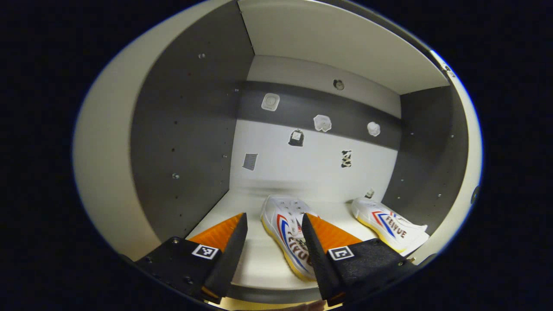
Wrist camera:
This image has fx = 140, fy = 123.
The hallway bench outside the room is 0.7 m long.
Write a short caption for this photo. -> A gripper with orange fingers reaches toward a pair of sneakers in a compartment with stickers on its back wall.
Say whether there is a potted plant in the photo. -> No, there is no potted plant in view.
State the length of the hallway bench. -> 0.7 m
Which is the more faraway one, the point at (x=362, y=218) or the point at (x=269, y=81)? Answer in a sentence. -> Comparing the point at (x=269, y=81) and the point at (x=362, y=218), the more distant object is the point at (x=269, y=81).
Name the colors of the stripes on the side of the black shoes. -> The shoes are white; stripes red and blue.
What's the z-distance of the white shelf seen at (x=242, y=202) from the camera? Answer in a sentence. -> In this image, the depth of the white shelf seen at (x=242, y=202) is roughly 28.9cm.
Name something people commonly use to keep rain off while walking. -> An umbrella
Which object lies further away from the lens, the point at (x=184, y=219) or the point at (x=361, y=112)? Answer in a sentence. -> In terms of distance to the camera, between the point at (x=184, y=219) and the point at (x=361, y=112) the larger belongs to the point at (x=361, y=112).
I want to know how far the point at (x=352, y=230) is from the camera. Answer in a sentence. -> The distance between the camera and the point at (x=352, y=230) comes out to 21.2cm.
